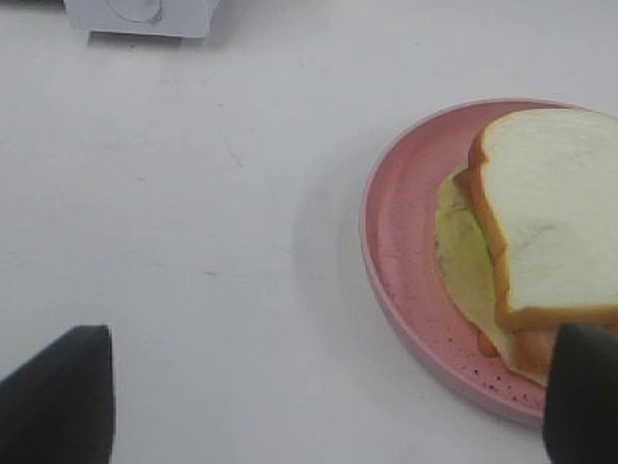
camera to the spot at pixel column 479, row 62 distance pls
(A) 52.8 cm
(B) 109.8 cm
(A) 52.8 cm
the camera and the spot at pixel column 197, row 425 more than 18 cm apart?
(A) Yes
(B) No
(A) Yes
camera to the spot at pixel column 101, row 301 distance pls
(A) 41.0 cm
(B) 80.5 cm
(A) 41.0 cm
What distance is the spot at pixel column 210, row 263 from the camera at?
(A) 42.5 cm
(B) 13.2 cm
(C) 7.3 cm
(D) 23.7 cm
(A) 42.5 cm
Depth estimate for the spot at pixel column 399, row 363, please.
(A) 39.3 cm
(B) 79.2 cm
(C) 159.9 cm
(A) 39.3 cm
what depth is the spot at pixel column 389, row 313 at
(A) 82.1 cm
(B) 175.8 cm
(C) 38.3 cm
(C) 38.3 cm
